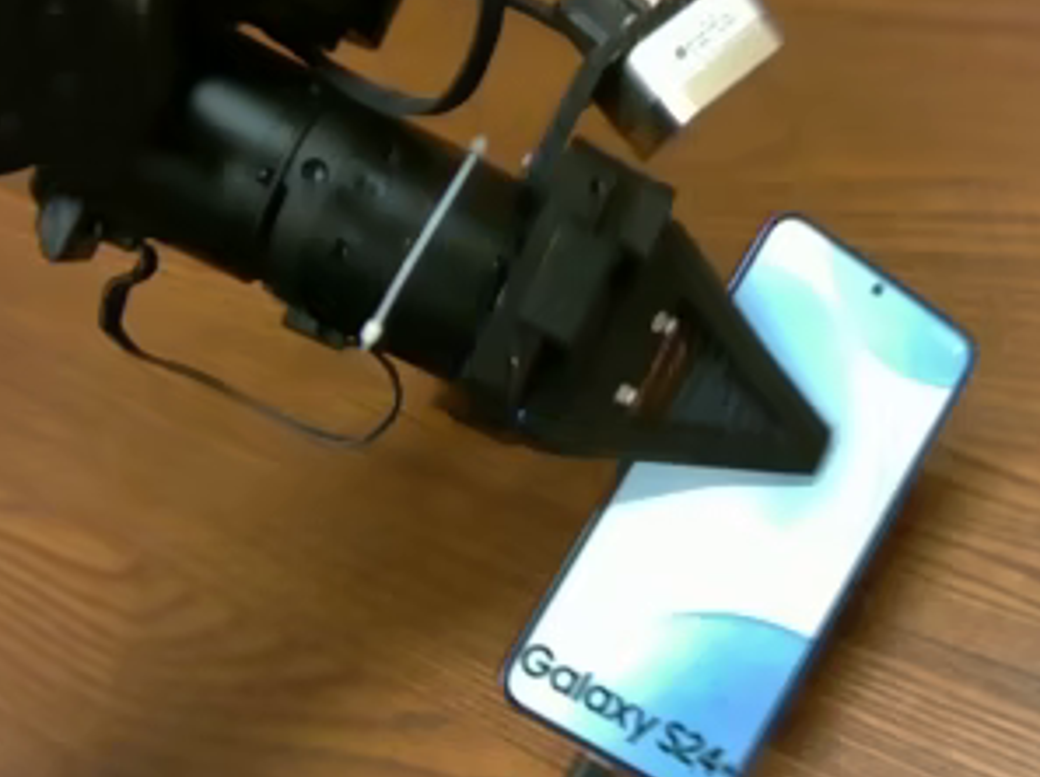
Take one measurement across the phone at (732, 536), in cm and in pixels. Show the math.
Actual size ≈ 15.8 cm
Opposite edges: (602, 757), (886, 278)
Size in pixels = sqrt((886 - 602)^2 + (757 - 278)^2) = 557 px
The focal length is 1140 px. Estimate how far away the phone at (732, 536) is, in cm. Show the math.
Depth = focal length * actual size / size in pixels = 1140 * 15.8 / 557 = 32.3 cm
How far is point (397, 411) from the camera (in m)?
0.49
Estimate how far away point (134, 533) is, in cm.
51.2
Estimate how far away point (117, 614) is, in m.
0.49
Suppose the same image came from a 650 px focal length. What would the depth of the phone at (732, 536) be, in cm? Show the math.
Depth = focal length * actual size / size in pixels = 650 * 15.8 / 557 = 18.4 cm
